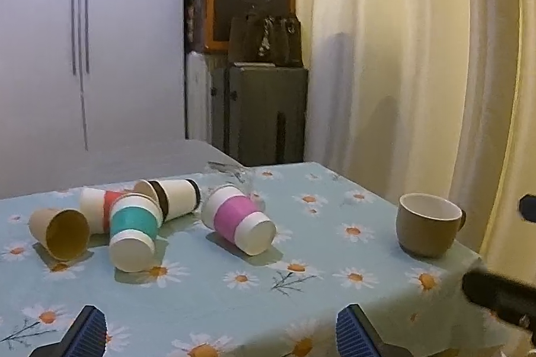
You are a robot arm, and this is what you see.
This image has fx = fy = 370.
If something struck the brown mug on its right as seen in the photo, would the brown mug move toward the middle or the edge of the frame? the middle
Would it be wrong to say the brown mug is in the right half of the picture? no
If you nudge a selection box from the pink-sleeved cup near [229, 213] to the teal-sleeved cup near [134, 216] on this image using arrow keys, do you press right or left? left
